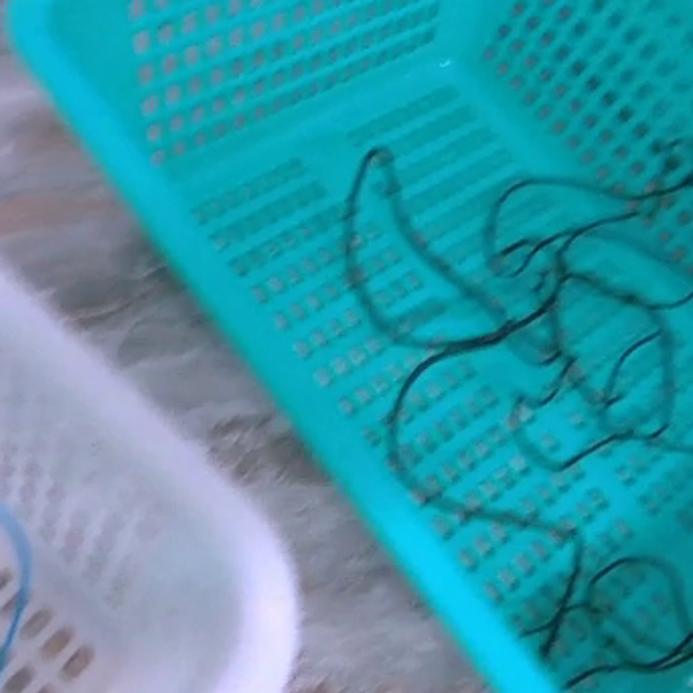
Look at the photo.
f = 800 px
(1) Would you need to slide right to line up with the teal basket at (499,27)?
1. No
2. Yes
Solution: 2. Yes
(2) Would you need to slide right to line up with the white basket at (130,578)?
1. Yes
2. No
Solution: 2. No
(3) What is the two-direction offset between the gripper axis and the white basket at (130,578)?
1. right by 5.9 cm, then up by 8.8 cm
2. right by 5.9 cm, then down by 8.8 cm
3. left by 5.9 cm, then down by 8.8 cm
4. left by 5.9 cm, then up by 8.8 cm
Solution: 3. left by 5.9 cm, then down by 8.8 cm
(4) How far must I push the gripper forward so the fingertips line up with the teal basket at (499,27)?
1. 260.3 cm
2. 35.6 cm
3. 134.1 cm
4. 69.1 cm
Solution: 2. 35.6 cm
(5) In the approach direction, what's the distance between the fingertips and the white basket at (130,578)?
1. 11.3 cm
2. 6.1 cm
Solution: 1. 11.3 cm
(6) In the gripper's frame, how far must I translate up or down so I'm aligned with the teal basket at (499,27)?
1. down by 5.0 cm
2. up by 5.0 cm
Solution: 2. up by 5.0 cm
